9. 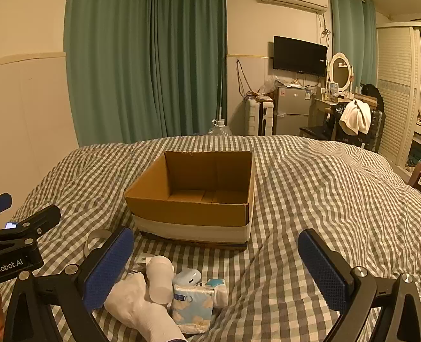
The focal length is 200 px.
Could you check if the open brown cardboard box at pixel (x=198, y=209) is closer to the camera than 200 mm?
No.

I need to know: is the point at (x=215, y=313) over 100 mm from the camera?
Yes.

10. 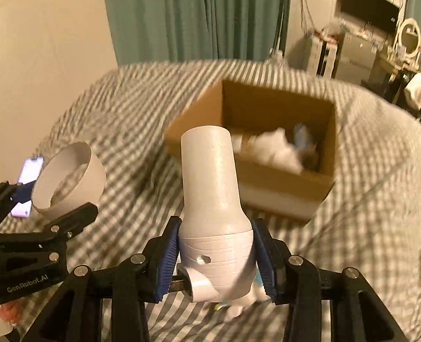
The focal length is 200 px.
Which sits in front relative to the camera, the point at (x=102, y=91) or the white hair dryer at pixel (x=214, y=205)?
white hair dryer at pixel (x=214, y=205)

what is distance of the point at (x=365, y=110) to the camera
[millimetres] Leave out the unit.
400

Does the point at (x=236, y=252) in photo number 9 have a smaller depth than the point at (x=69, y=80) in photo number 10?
Yes.

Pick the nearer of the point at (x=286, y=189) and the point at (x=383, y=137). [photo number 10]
point at (x=286, y=189)

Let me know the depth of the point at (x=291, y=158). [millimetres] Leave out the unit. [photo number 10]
277

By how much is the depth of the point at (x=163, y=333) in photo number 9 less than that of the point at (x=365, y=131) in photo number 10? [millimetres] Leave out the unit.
164

